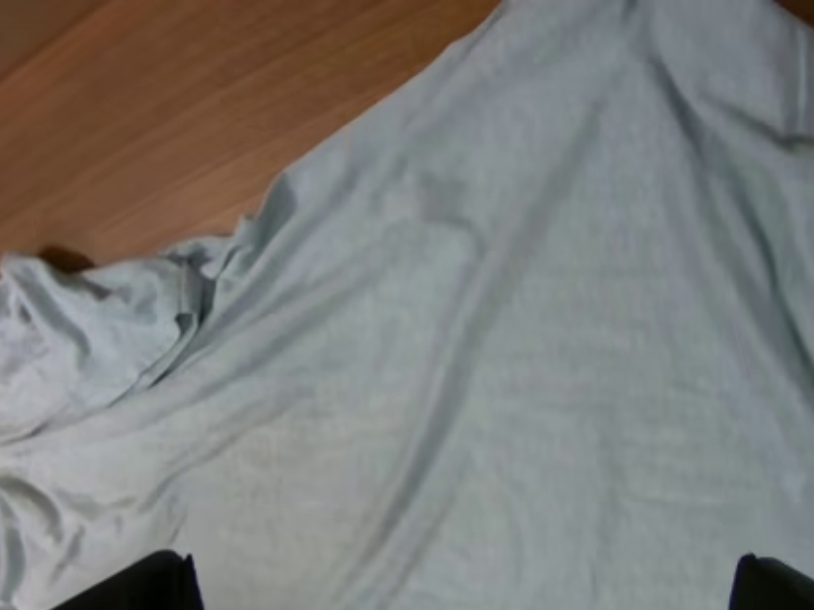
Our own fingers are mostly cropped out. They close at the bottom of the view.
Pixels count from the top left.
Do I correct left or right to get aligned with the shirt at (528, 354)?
Right.
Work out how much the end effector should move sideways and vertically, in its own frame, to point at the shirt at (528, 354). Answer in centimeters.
3.0 centimeters to the right and 6.2 centimeters down.
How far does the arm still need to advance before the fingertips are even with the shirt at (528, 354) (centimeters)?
21.6 centimeters.
